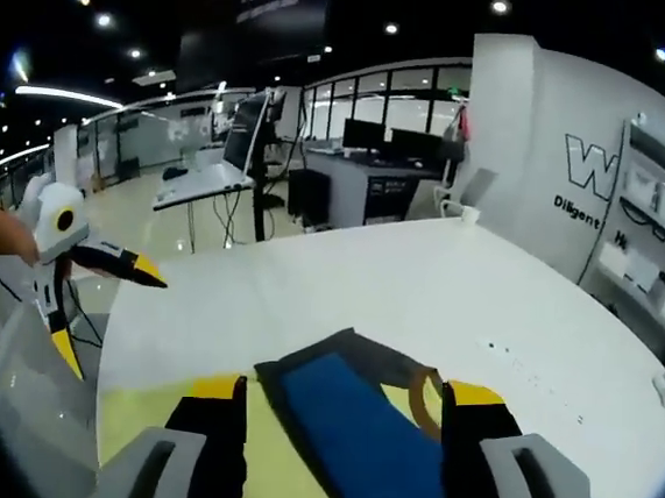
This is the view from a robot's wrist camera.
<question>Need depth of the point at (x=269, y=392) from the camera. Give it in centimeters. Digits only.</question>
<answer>23.5</answer>
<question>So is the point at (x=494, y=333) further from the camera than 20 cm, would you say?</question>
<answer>yes</answer>
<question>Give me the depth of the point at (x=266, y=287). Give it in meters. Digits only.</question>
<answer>0.423</answer>
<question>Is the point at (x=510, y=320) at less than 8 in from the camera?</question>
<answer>no</answer>
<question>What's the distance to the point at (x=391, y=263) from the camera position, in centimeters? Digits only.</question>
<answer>53.6</answer>
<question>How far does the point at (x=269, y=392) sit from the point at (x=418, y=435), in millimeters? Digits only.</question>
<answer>173</answer>
